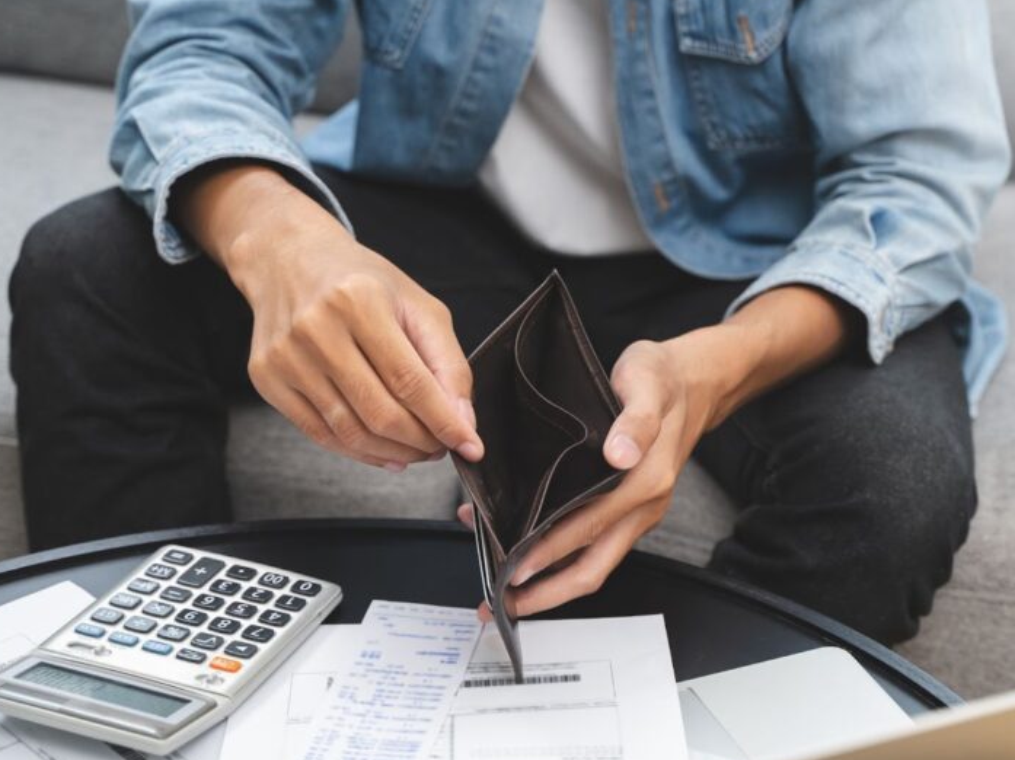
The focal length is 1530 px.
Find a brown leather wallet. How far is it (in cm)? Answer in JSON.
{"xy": [533, 440], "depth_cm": 72.8}
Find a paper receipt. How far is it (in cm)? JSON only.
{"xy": [370, 734], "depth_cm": 64.1}
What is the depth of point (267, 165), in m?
0.866
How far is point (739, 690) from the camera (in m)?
0.688
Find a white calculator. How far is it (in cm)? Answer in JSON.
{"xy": [163, 650], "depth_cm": 67.0}
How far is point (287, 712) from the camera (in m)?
0.655
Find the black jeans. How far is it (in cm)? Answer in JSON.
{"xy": [190, 334], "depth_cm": 94.5}
